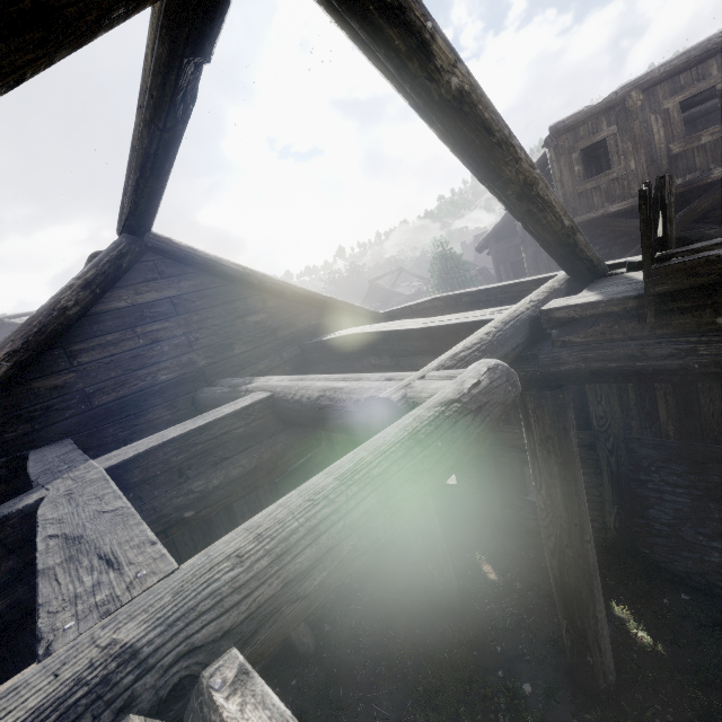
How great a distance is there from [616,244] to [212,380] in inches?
571

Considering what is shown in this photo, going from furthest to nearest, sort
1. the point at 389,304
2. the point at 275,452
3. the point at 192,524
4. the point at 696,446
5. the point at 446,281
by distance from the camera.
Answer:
the point at 389,304 → the point at 446,281 → the point at 696,446 → the point at 275,452 → the point at 192,524

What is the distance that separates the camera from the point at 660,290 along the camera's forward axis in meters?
2.79

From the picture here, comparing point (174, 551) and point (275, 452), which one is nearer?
point (275, 452)

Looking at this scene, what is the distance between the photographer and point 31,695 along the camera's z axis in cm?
88

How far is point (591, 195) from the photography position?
37.4 feet

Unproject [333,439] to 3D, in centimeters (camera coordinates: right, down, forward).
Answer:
(-59, 169, 777)

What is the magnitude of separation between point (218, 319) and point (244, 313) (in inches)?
19.4

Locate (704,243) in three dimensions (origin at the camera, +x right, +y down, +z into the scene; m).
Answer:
(2.88, -0.99, 3.02)

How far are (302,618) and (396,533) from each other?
865cm

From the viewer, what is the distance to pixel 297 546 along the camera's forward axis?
1.28 meters

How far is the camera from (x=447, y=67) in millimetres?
2512

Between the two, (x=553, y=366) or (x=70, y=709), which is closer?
(x=70, y=709)

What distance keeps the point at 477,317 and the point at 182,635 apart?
397 centimetres

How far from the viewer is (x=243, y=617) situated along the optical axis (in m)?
1.12

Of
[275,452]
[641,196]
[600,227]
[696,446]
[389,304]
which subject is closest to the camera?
[641,196]

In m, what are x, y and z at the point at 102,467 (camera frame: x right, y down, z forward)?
(-1.97, 0.81, 2.74)

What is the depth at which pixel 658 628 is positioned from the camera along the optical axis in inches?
223

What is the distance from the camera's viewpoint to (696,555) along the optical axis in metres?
5.99

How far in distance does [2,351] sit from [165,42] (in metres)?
3.86

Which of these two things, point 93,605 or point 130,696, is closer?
point 130,696

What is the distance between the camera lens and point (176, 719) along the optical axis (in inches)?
38.6

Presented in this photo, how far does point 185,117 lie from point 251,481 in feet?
11.4
